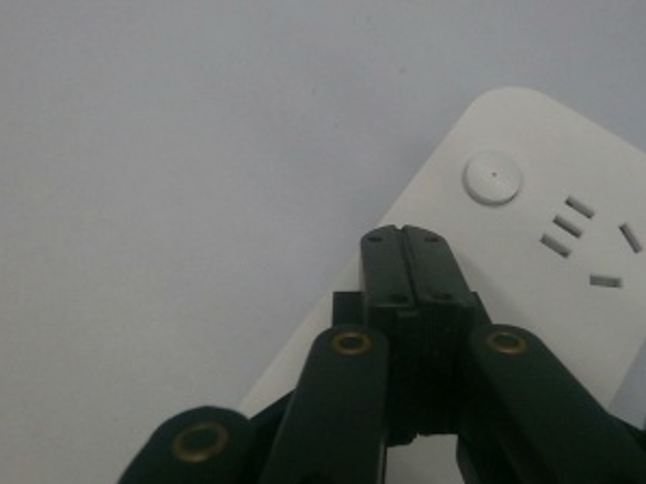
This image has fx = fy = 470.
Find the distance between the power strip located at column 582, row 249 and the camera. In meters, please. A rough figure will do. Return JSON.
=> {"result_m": 0.11}
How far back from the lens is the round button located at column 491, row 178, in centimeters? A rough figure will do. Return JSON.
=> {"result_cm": 12}
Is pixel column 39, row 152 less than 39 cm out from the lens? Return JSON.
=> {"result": true}
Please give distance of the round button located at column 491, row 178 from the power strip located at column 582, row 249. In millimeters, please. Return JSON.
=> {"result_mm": 28}
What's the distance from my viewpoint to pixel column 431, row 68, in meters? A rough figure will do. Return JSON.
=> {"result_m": 0.17}
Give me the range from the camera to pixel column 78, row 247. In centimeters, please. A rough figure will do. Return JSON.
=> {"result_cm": 15}
